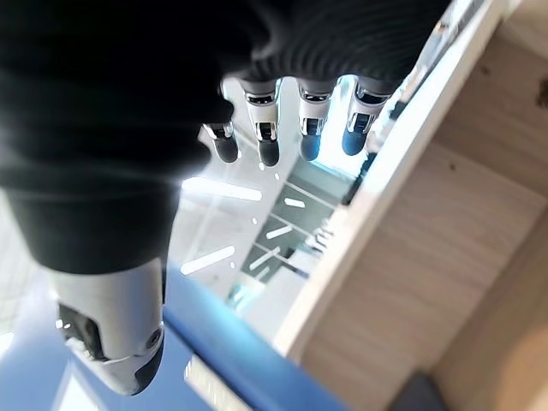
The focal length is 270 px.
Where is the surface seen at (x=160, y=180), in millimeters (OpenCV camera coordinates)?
(-23, -9, 64)

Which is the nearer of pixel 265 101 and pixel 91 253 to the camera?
pixel 91 253

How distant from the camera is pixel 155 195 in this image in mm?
67

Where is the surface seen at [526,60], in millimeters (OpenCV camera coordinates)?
(301, -177, 299)

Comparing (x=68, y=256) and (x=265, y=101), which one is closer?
(x=68, y=256)

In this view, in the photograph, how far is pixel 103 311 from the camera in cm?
8.6

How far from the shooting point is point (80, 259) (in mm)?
69

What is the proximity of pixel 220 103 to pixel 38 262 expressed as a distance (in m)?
0.061

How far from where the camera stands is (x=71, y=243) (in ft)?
0.212

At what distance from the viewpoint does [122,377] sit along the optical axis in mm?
117

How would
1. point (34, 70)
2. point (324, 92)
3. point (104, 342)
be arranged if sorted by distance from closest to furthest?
1. point (34, 70)
2. point (104, 342)
3. point (324, 92)

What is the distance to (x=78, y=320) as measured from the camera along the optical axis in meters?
0.088

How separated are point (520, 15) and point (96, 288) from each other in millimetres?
424

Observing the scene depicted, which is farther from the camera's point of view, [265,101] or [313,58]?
[265,101]

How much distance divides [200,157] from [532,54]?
41.1 cm

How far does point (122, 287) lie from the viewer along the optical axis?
8.9 centimetres

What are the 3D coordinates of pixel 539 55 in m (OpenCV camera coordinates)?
(0.303, -0.175, 0.284)

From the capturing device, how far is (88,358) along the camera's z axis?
107mm

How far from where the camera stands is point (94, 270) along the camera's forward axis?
75 millimetres

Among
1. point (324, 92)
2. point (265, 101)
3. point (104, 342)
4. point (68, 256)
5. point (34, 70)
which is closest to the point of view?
point (34, 70)

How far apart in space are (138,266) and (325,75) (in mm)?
85

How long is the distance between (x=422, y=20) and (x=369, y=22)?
14 millimetres

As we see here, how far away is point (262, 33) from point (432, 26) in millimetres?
45
